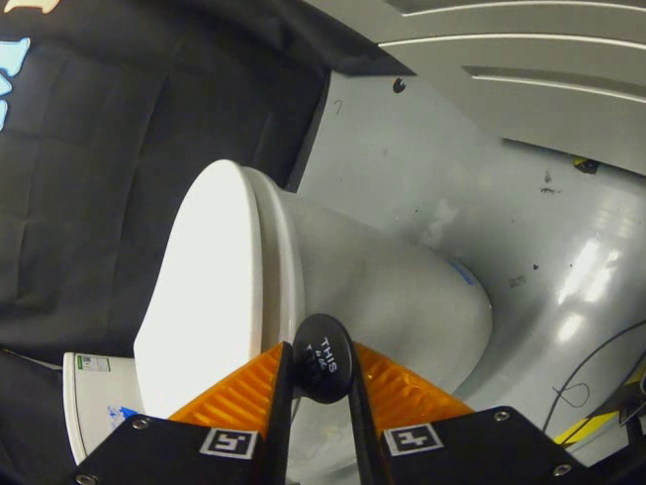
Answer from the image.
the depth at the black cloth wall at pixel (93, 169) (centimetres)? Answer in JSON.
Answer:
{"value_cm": 83.2}
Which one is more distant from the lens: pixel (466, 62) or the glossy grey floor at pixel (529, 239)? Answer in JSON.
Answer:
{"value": "glossy grey floor at pixel (529, 239)"}
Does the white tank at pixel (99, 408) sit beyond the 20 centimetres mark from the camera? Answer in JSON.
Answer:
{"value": true}
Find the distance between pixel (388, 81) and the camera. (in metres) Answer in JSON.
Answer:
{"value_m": 0.732}
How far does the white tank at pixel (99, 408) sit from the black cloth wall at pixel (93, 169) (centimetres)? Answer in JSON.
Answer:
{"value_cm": 83.7}
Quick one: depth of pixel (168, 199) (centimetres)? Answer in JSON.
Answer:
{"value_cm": 99.1}
